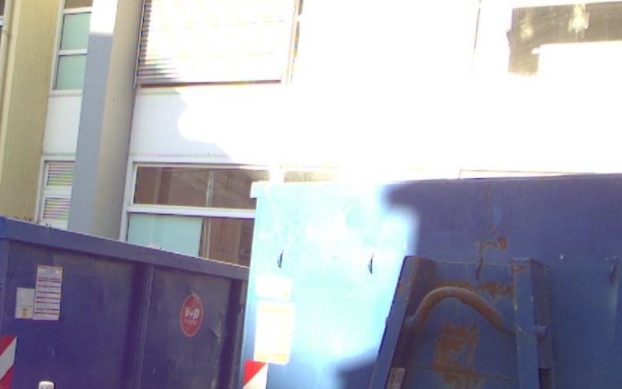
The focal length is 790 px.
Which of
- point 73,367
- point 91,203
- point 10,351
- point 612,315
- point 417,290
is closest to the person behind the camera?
point 612,315

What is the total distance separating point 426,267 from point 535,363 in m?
0.60

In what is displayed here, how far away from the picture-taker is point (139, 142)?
11707 mm

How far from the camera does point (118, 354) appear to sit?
15.4 ft

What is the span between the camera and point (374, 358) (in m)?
3.72

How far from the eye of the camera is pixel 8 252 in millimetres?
9276

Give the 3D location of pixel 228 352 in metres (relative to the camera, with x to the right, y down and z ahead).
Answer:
(-0.62, 1.15, 5.95)

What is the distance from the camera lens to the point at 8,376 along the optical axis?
382 cm

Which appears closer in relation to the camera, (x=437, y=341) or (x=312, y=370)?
(x=437, y=341)

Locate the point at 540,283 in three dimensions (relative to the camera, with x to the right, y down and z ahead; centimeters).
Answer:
(87, 34, 331)

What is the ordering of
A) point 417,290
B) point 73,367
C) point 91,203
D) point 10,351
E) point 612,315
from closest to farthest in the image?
point 612,315 → point 417,290 → point 10,351 → point 73,367 → point 91,203

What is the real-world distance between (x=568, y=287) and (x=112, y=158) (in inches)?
349

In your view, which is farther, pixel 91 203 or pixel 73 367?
pixel 91 203

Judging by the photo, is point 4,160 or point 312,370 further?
point 4,160

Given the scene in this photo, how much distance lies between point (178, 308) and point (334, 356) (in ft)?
5.82

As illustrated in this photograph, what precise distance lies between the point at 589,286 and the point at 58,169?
33.3 feet

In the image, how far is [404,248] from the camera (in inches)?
147

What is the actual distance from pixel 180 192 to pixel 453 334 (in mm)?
10297

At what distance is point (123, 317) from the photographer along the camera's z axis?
15.5 ft

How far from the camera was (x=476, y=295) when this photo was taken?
3.53 m

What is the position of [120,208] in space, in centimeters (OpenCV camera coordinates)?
(-280, 16, 1157)

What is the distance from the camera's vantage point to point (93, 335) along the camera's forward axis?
4.45 metres

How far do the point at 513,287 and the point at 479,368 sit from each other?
352mm
